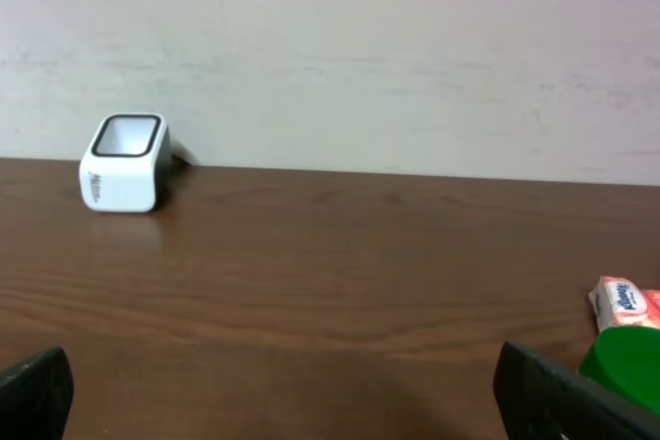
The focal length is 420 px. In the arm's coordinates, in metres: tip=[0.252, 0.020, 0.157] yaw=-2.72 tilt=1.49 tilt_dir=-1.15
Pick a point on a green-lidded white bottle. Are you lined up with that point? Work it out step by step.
Green-lidded white bottle: at (645, 365)
Where the gripper would land if lowered straight down: below the image
Offset right in the image: about 0.181 m
Offset up in the image: about 0.084 m
Image right, in the arm's axes = (cos(yaw), sin(yaw)) = (cos(-2.72), sin(-2.72)) = (-0.912, -0.409)
Image up, in the arm's axes = (-sin(yaw), cos(yaw)) = (0.409, -0.912)
Move = offset right * image right + offset up * image up = 0.181 * (-0.912, -0.409) + 0.084 * (0.409, -0.912) = (-0.131, -0.151) m
New position = tip + move = (0.252, 0.020) + (-0.131, -0.151) = (0.121, -0.131) m
Distance to move = sqrt((-0.131)^2 + (-0.151)^2) = 0.200 m
Lined up (within 0.02 m)? 0.200 >= 0.02, so no
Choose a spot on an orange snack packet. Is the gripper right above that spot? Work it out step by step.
Orange snack packet: at (632, 306)
Where the gripper would land if lowered straight down: below the image
Offset right in the image: about 0.268 m
Offset up in the image: about 0.188 m
Image right, in the arm's axes = (cos(yaw), sin(yaw)) = (cos(-2.72), sin(-2.72)) = (-0.912, -0.409)
Image up, in the arm's axes = (-sin(yaw), cos(yaw)) = (0.409, -0.912)
Move = offset right * image right + offset up * image up = 0.268 * (-0.912, -0.409) + 0.188 * (0.409, -0.912) = (-0.168, -0.281) m
New position = tip + move = (0.252, 0.020) + (-0.168, -0.281) = (0.084, -0.261) m
Distance to move = sqrt((-0.168)^2 + (-0.281)^2) = 0.327 m
Lined up (within 0.02 m)? 0.327 >= 0.02, so no
